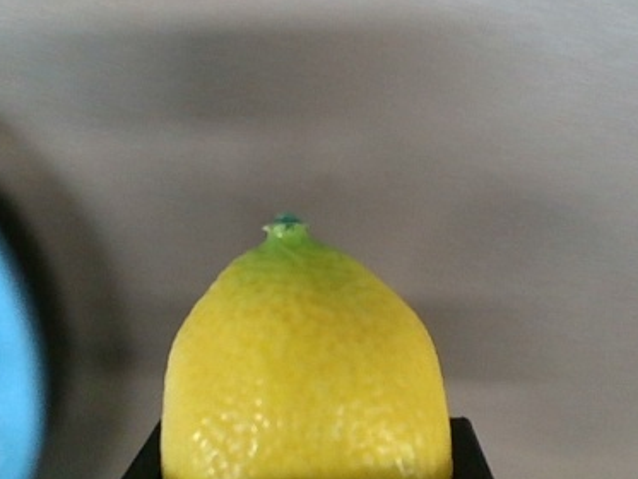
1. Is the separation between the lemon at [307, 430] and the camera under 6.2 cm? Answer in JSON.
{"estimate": false}
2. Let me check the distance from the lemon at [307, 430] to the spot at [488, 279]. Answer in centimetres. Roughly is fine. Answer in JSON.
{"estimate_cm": 11}
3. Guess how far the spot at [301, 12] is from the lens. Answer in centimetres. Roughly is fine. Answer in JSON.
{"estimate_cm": 20}
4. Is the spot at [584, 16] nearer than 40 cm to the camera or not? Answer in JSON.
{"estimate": true}
